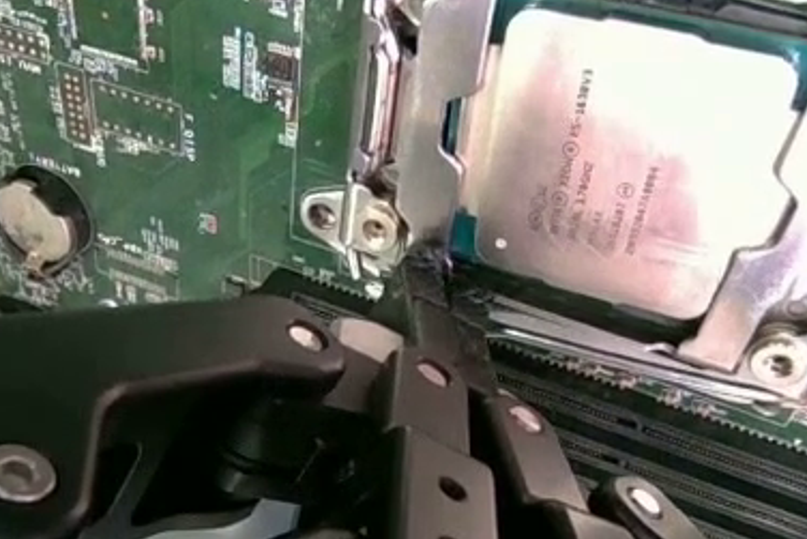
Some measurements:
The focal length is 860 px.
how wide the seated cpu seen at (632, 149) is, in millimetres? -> Close to 46 mm.
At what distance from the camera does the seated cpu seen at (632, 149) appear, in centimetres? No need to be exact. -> It's roughly 12 cm from the lens.
